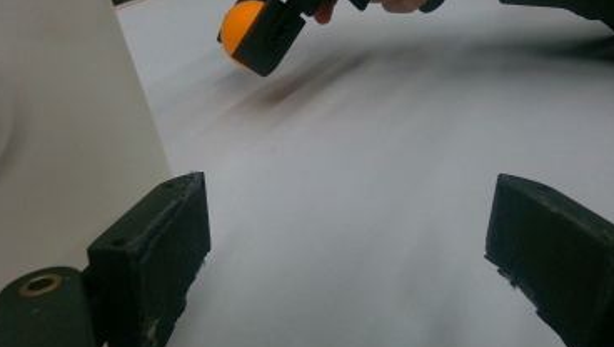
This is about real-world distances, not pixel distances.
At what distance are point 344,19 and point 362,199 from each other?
0.255m

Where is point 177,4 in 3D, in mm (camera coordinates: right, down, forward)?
(-155, -203, 434)

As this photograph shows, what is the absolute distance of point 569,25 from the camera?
327 mm

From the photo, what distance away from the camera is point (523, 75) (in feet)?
0.864

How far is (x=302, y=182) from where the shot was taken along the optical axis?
0.191m

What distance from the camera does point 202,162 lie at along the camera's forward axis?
0.687 ft

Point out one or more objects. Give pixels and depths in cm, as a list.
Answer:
- ball (239,25): 20.8 cm

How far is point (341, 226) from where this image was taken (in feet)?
0.550

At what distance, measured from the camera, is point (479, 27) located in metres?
0.335

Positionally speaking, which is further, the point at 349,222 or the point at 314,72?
the point at 314,72

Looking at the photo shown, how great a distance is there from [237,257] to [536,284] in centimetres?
11.4

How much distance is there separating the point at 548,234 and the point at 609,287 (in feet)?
0.049

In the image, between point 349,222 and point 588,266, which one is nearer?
point 588,266

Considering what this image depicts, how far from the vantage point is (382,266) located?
15.0 centimetres

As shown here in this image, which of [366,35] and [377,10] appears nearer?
[366,35]

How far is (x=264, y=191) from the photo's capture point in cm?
18.8

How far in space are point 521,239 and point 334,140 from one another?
143mm

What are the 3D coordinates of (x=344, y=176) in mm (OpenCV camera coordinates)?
(20, 1, 193)
